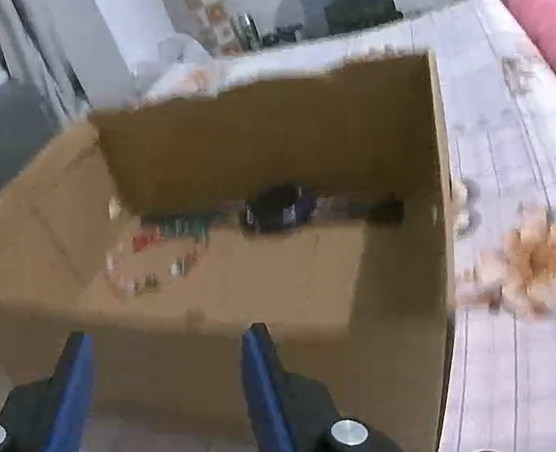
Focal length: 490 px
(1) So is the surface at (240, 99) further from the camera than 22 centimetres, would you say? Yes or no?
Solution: yes
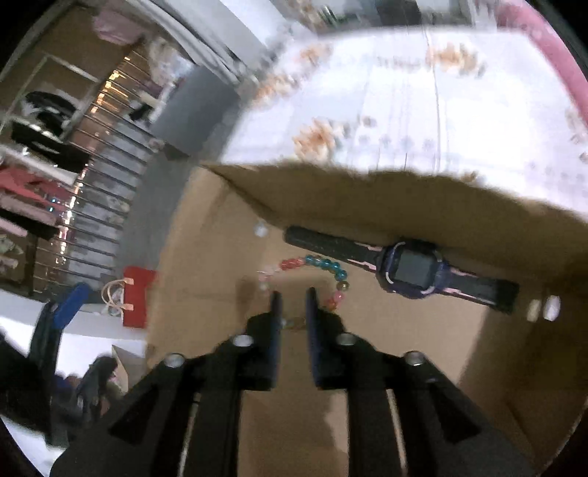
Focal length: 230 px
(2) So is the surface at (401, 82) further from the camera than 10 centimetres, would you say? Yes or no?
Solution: yes
